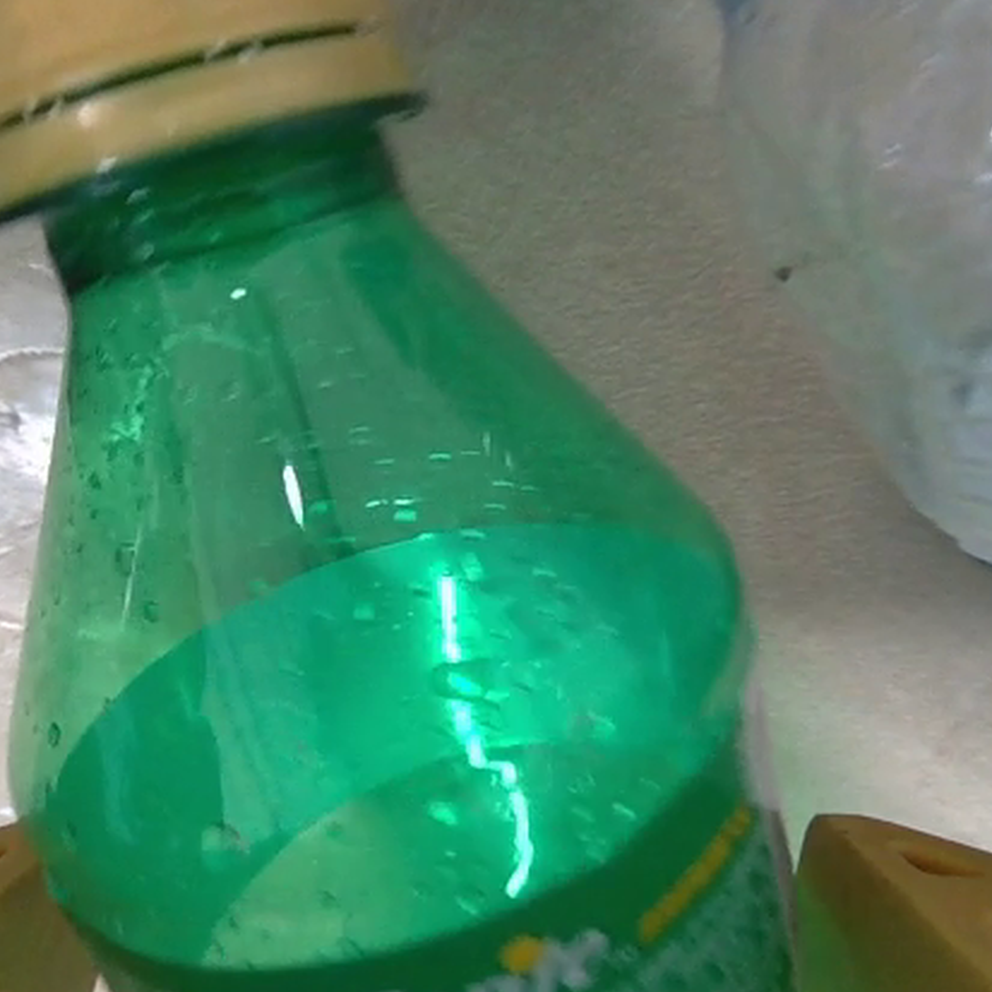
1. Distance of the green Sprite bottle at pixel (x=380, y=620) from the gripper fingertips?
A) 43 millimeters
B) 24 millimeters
A)
